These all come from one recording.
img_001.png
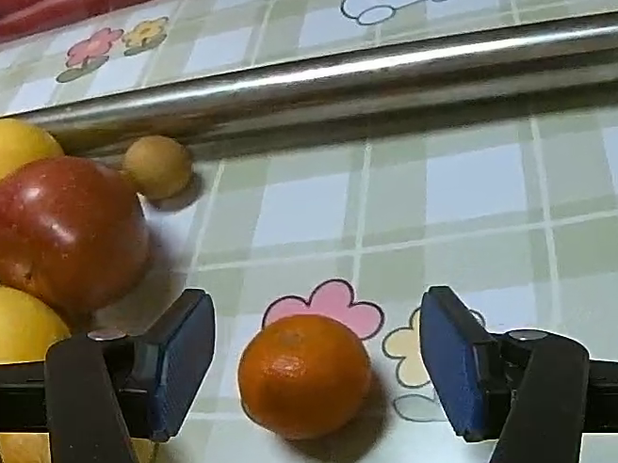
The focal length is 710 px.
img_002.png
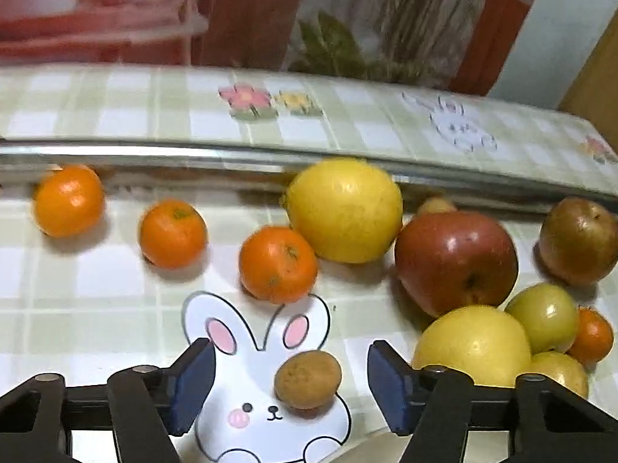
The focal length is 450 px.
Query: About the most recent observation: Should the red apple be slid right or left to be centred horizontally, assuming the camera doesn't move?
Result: left
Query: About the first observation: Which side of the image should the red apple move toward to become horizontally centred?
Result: right
